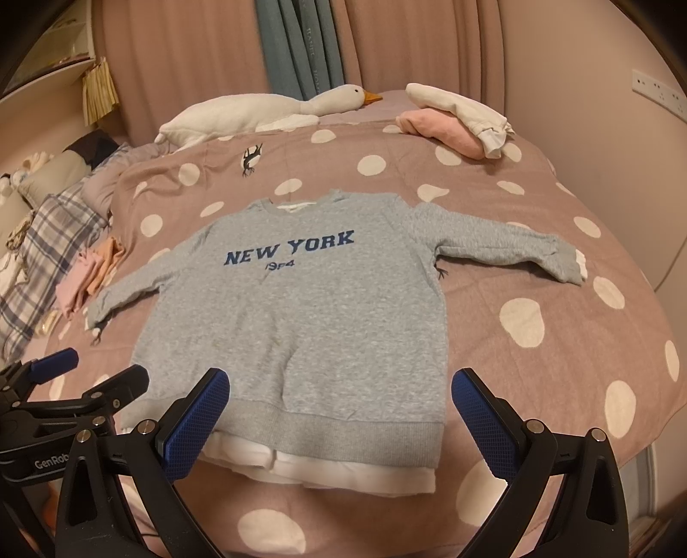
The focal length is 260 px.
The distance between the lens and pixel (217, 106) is 60 centimetres.
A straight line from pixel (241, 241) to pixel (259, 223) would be 5 centimetres long.
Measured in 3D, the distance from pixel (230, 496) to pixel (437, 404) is 21 centimetres.
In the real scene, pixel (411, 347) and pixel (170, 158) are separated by 76 centimetres, point to point.
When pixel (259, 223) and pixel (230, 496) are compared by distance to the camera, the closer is pixel (230, 496).
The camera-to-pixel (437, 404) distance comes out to 20 centimetres.
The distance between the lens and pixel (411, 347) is 24 centimetres.
